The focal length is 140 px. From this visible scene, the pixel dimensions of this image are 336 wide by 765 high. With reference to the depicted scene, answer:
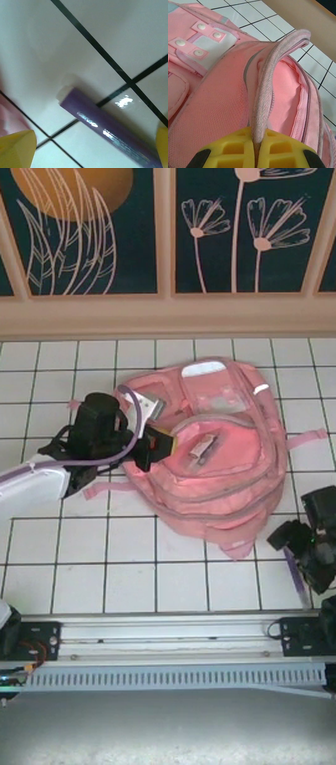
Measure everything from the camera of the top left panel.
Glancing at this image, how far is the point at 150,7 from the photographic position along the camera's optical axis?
0.064m

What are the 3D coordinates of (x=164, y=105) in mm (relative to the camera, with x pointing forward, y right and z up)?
(82, 50, -13)

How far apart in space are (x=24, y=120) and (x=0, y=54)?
6.7 cm

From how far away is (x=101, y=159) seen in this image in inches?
4.95

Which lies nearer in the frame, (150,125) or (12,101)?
(150,125)

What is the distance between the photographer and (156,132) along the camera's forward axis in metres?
0.092

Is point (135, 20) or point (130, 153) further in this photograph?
point (130, 153)

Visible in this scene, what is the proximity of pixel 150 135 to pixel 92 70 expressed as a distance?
0.062m

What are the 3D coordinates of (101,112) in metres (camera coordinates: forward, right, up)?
(0.098, 0.012, -0.021)

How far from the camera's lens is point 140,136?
0.099 m

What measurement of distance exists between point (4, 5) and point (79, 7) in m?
0.052

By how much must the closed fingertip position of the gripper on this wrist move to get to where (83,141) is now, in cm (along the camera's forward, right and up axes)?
(3.0, -0.8, -1.6)

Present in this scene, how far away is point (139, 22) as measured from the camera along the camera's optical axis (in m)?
0.069

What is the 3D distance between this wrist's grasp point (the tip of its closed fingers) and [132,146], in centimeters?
2.9

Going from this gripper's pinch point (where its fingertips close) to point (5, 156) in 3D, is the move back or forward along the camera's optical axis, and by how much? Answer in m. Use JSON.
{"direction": "back", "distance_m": 0.026}

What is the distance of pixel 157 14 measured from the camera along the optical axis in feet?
0.212

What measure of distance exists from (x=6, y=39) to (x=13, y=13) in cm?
2.0

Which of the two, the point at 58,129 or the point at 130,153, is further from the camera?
the point at 58,129

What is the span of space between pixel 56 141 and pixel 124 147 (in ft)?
0.229

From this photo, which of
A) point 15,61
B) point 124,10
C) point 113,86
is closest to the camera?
point 124,10

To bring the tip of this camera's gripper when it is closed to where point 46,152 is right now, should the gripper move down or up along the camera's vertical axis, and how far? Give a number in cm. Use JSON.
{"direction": "down", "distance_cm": 3.9}

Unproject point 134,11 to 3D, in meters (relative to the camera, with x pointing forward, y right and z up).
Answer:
(0.067, 0.025, 0.036)

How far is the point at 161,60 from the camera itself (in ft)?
0.237

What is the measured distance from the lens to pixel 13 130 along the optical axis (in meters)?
0.155

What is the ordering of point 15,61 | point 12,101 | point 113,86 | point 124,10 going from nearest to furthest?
point 124,10
point 113,86
point 15,61
point 12,101

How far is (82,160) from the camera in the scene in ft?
0.446
